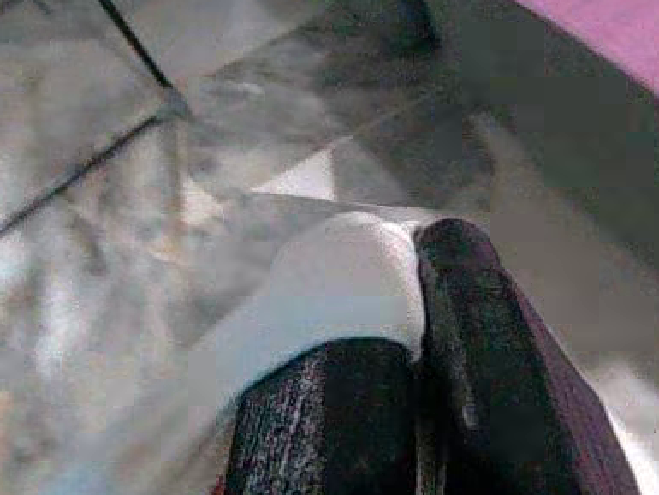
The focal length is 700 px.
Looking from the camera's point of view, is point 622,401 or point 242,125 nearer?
point 622,401

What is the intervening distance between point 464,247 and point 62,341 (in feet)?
3.39

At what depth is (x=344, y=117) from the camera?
105.1 cm

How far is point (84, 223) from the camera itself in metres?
1.12

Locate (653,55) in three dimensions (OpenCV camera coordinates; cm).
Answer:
(20.1, -11.9, 42.6)

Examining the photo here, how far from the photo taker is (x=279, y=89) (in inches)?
44.32

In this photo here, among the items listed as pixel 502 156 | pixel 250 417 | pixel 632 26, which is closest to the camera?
pixel 250 417

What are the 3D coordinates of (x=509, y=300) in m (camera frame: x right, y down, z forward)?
(0.018, 0.005, 0.070)

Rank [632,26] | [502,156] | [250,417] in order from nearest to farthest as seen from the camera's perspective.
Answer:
1. [250,417]
2. [632,26]
3. [502,156]

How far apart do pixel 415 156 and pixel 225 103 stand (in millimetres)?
363

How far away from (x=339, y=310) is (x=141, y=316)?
0.97 metres

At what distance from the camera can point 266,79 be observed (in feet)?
3.77

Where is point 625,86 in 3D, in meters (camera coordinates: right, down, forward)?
(0.200, -0.109, 0.465)

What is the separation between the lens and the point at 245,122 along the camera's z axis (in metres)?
1.12

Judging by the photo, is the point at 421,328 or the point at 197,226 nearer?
the point at 421,328

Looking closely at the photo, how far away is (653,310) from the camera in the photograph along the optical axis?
793mm

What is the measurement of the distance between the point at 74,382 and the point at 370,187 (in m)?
0.49

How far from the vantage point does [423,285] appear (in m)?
0.08

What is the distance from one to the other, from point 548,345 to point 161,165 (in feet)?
3.65

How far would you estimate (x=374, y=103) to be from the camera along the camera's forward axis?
1046mm

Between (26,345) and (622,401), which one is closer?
(622,401)

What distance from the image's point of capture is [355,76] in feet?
3.56

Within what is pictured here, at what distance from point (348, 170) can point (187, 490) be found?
0.94m
